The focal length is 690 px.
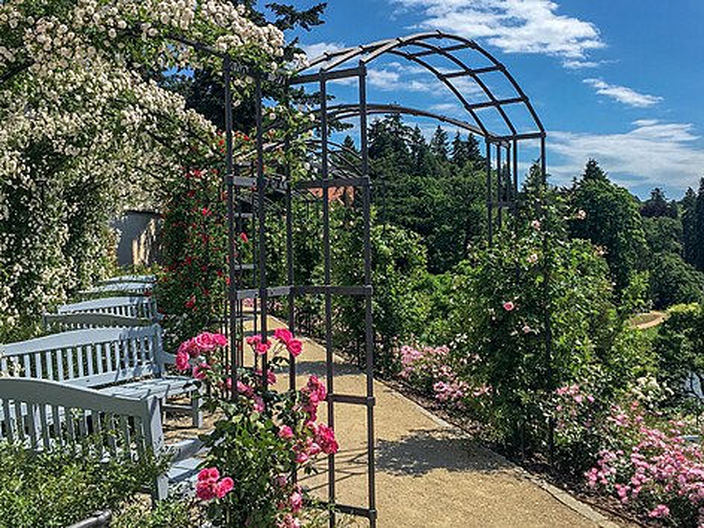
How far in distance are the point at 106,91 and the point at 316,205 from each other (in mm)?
6531

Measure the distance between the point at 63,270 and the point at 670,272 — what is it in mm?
47869

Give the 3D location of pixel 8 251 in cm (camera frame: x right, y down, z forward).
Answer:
(-378, -14, 777)

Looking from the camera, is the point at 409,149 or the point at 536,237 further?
the point at 409,149

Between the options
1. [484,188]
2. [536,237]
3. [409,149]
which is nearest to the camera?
[536,237]

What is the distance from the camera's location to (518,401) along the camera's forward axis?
529cm

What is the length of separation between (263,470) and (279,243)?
36.3 feet

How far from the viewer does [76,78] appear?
6.11 meters

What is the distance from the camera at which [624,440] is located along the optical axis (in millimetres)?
5014

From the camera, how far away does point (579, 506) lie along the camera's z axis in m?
4.32

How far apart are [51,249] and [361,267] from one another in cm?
371

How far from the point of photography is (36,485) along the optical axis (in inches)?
124

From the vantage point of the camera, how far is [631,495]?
14.4 ft

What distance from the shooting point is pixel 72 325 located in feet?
21.1

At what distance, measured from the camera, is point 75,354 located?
5512 mm

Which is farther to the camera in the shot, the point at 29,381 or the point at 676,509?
the point at 676,509

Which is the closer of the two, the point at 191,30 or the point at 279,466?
the point at 279,466

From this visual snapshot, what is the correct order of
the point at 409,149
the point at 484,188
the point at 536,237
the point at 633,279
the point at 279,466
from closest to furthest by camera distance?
the point at 279,466 → the point at 536,237 → the point at 633,279 → the point at 484,188 → the point at 409,149

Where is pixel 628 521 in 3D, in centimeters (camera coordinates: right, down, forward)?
(168, 157, 418)

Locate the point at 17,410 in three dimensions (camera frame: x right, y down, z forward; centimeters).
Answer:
(-168, 74, 353)

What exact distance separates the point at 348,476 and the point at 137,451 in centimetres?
194

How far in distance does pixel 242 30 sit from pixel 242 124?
59.5ft

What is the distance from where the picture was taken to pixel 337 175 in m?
12.7
